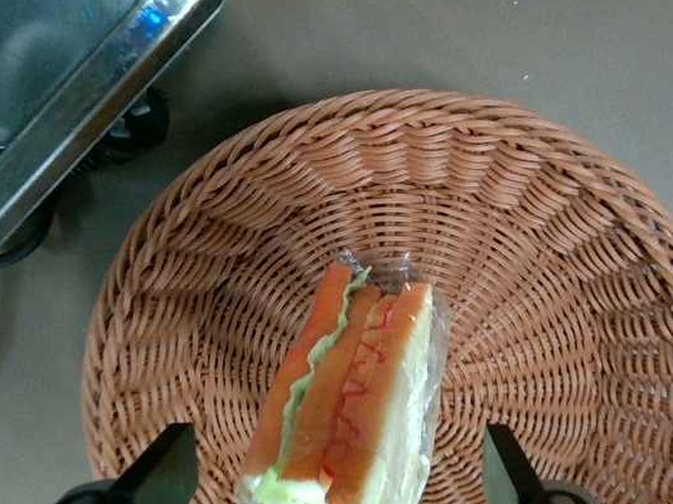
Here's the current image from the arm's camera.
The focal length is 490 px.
**Question:** camera fixed. does the basket at (579,296) move left or right to get centred horizontally?
**Answer:** left

**Question:** In screen terms, is the basket at (579,296) up or down from the sandwich at (349,410)?
**Answer:** up

**Question:** Moving the gripper 0.07 m ahead, are its fingertips carried past the basket at (579,296)?
**Answer:** nope

**Question:** When the basket at (579,296) is the comparison point, does the sandwich at (349,410) sit farther from the camera or closer to it?
**Answer:** closer

**Question:** Pick the sandwich at (349,410) as your reference: is the basket at (579,296) to the left or to the right in the frame?
**Answer:** right

